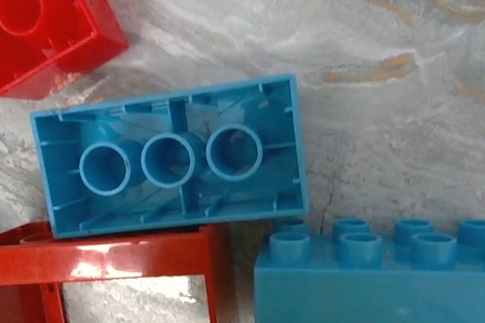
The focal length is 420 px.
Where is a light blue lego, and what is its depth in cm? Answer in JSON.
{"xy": [210, 162], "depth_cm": 9.9}
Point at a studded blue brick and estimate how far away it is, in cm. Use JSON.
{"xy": [419, 290], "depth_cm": 8.8}
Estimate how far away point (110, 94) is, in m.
0.121
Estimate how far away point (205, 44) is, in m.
0.115
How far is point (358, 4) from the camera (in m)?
0.109
